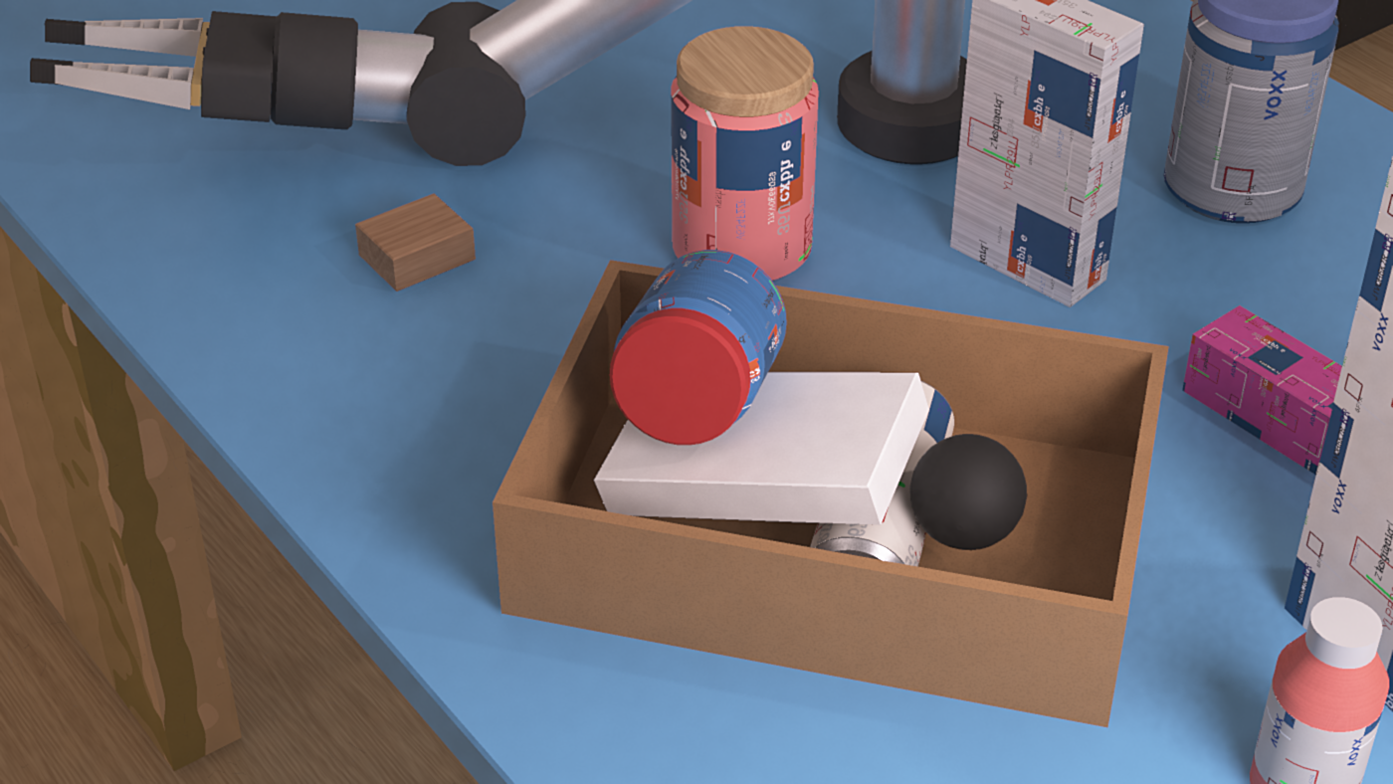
Query: How far apart are the bottle at pixel 1323,699 and the jar at pixel 697,347 in real space, point to point, in meters? Reply in plain English.
Result: I get 0.329 meters.
Query: What's the z-distance of the jar at pixel 697,347 from the camera, in meters? Reply in plain English.
Result: Roughly 1.065 meters from the viewpoint.
Query: distance camera the bottle at pixel 1323,699
(in meters) Reply in plain English.
Result: It's about 0.953 meters away.
